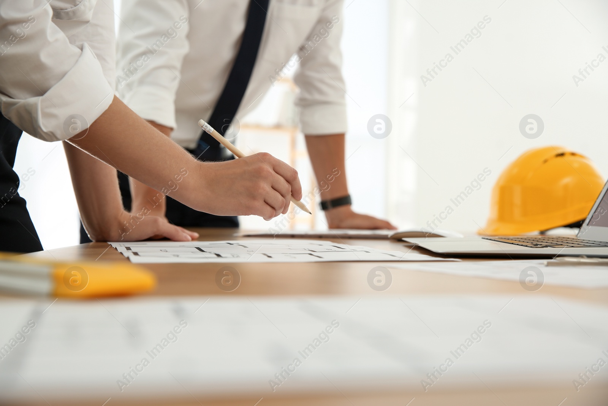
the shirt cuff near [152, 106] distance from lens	95 cm
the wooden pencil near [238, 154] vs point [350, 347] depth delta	43 cm
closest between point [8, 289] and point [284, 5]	point [8, 289]
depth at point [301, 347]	35 cm
